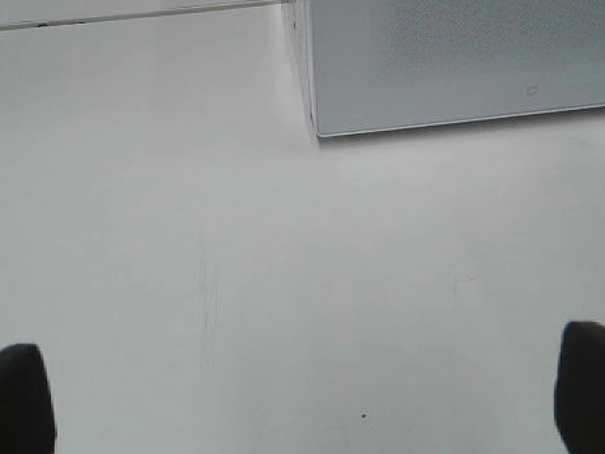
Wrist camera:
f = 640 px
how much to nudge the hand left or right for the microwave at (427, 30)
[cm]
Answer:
From here, 9 cm to the right.
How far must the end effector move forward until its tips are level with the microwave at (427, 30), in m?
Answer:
Roughly 0.38 m ahead of the tips.
